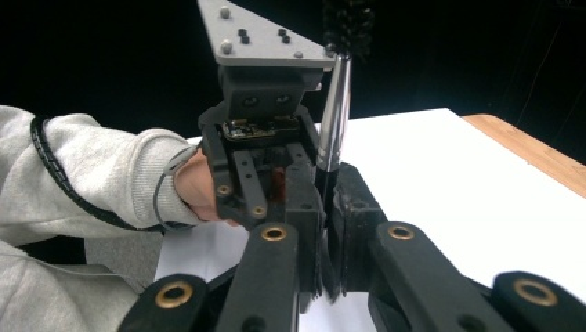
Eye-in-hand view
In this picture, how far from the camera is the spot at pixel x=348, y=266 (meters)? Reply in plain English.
The spot at pixel x=348, y=266 has a depth from the camera of 0.081 meters.
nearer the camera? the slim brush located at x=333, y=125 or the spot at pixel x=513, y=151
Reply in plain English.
Comparing the slim brush located at x=333, y=125 and the spot at pixel x=513, y=151, the smaller distance from the camera belongs to the slim brush located at x=333, y=125.
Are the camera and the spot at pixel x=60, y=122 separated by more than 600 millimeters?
No.
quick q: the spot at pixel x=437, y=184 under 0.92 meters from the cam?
Yes.
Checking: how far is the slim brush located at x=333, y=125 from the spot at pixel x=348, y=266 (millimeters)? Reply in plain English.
A straight line from the slim brush located at x=333, y=125 to the spot at pixel x=348, y=266 would be 38 millimeters long.
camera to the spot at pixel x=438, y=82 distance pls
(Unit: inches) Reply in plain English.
The camera sees the spot at pixel x=438, y=82 at a depth of 48.5 inches.
